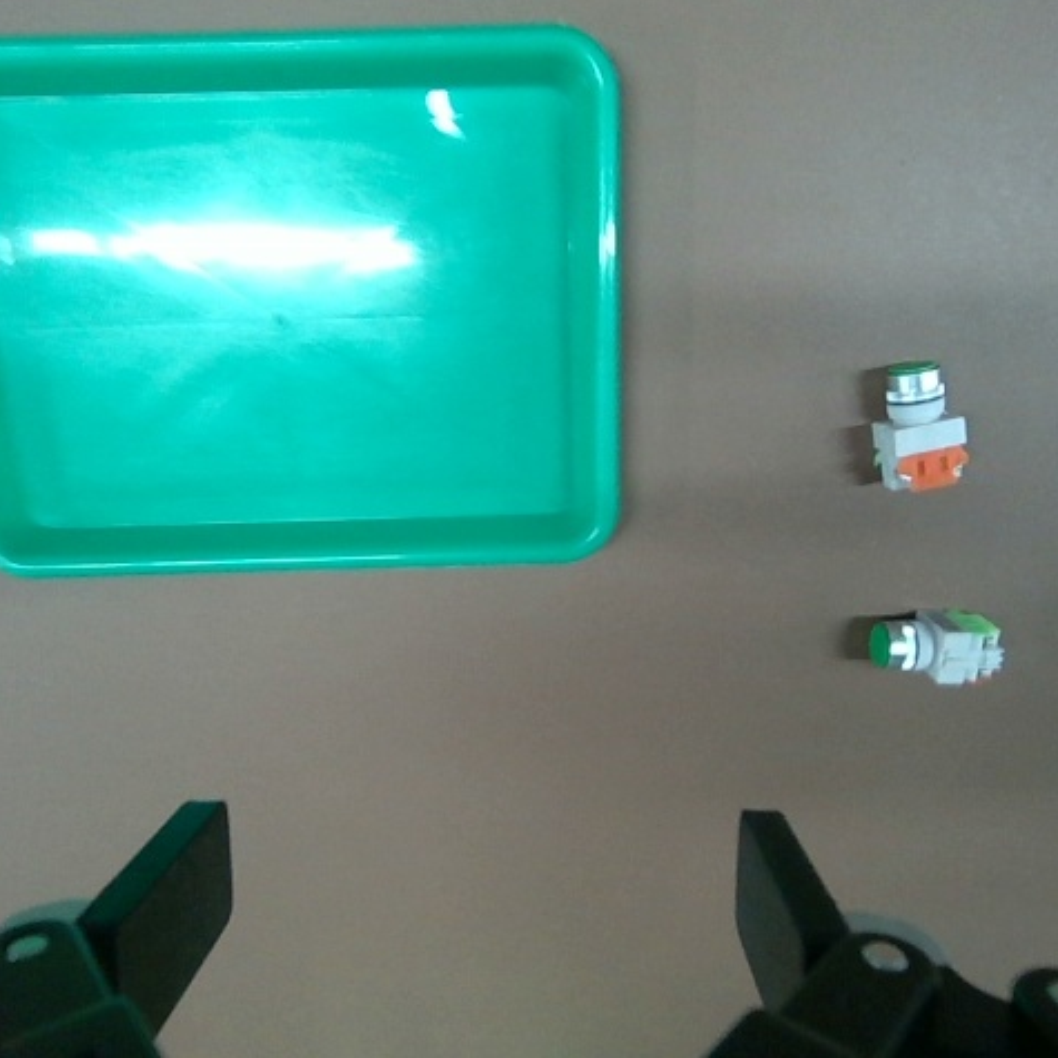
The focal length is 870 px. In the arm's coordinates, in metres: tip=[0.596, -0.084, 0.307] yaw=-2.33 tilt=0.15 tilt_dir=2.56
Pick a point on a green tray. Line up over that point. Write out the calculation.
Green tray: at (268, 295)
Spot straight below the gripper: (504, 514)
Error right in the image ≈ -0.114 m
Error up in the image ≈ 0.116 m
Image right, in the arm's axes = (cos(yaw), sin(yaw)) = (cos(-2.33), sin(-2.33)) = (-0.688, -0.725)
Image up, in the arm's axes = (-sin(yaw), cos(yaw)) = (0.725, -0.688)
Move = error right × image right + error up × image up = -0.114 × (-0.688, -0.725) + 0.116 × (0.725, -0.688) = (0.163, 0.003) m
Goal = tip + move = (0.596, -0.084) + (0.163, 0.003) = (0.759, -0.081) m
Distance to move = √(0.163² + 0.003²) = 0.163 m
Lined up before moving (within 0.02 m)? 0.163 ≥ 0.02, so no
